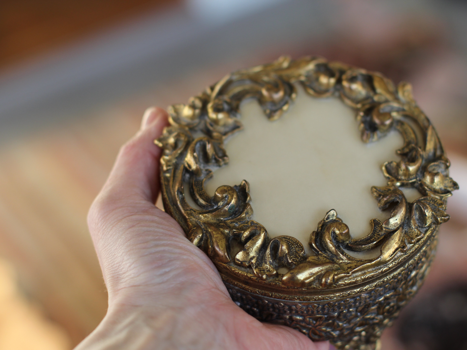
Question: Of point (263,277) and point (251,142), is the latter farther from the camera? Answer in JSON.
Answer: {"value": true}

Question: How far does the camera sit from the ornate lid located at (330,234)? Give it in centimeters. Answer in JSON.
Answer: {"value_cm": 25.9}

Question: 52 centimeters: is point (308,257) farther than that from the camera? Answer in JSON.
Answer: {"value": false}

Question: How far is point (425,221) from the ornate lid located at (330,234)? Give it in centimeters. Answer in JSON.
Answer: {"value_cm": 4.1}

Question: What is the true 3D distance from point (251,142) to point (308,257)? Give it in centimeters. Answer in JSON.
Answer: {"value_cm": 6.5}

